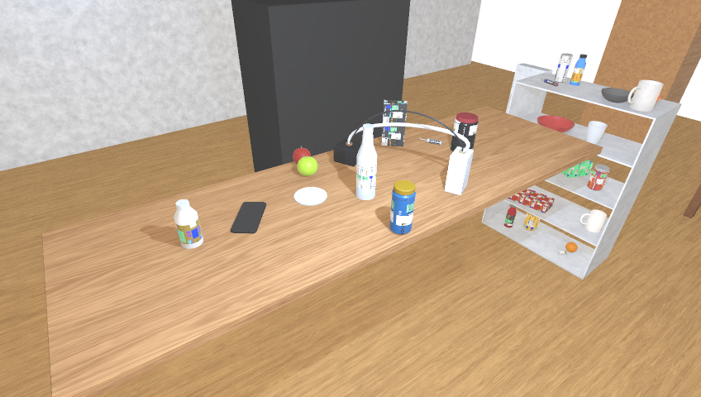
Operator: How far into the scene is the coaster located at <310, 196>, counting from the camera? A rough figure will do.
Robot: 1.2m.
Operator: How far into the scene is the jar located at <402, 207>, counting from the camera? A rough figure will do.
Robot: 1.0m.
Operator: How far into the scene is the spot at <660, 103>, counting from the camera? A rough figure will do.
Robot: 1.7m.
Operator: How far into the scene is the box located at <393, 133>, counting from the camera? A rough figure will do.
Robot: 1.5m.
Operator: How far into the scene is the phone located at <249, 217>, counting from the camera? A rough figure will do.
Robot: 1.1m.
Operator: How far into the scene is the spot at <249, 210>, counting from the camera? A rough figure will do.
Robot: 1.1m.
Operator: Give me the range from the camera to the spot at <251, 392>. A rough figure will do.
Robot: 1.5m.
